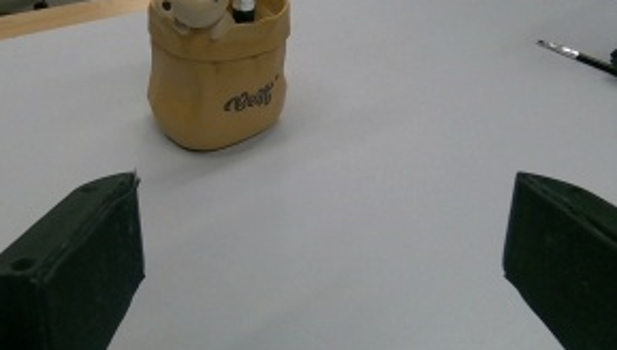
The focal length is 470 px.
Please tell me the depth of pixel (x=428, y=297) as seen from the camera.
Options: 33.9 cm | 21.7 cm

21.7 cm

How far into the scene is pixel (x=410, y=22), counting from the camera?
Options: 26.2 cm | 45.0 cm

45.0 cm

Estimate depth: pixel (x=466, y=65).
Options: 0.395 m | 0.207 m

0.395 m

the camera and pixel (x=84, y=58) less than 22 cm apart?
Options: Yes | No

No

